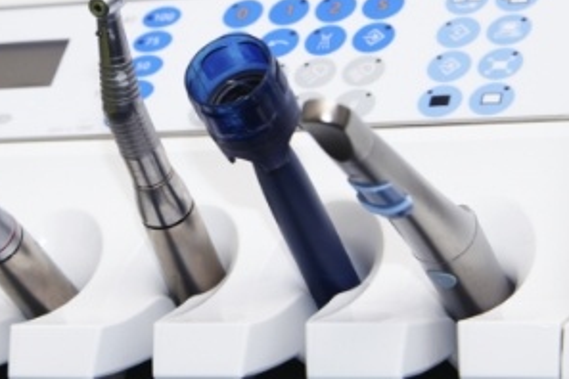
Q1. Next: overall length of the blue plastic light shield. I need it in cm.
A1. I'd say 5.1 cm.

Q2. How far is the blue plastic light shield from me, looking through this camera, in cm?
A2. Somewhere near 85.4 cm.

